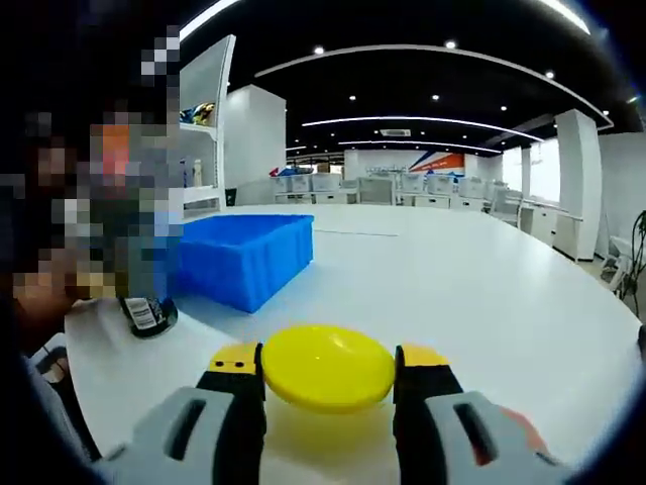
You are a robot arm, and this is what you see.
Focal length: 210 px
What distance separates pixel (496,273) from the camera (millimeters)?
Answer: 263 millimeters or so.
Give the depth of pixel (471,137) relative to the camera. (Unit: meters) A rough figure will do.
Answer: Maybe 4.86 meters.
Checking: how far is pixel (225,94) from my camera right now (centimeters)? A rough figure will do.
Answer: It's 101 centimeters away.
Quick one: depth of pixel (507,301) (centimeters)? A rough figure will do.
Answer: 19 centimeters.
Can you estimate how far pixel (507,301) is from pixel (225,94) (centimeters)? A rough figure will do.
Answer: I'd say 161 centimeters.
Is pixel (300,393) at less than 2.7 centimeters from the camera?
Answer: no
